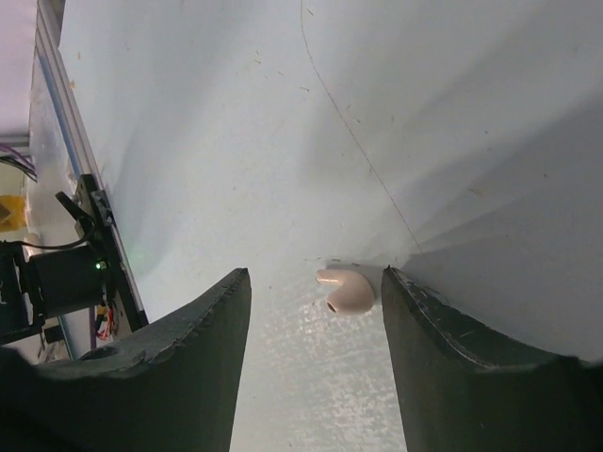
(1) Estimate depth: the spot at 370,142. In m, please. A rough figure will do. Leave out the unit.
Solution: 0.14
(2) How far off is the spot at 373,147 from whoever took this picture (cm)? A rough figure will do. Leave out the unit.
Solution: 14
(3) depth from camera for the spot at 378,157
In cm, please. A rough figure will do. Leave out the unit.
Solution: 14
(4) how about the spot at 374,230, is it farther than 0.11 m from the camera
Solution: yep
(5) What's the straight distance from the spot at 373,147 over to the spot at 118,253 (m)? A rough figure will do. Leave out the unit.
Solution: 0.33
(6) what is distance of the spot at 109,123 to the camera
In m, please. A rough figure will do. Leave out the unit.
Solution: 0.36
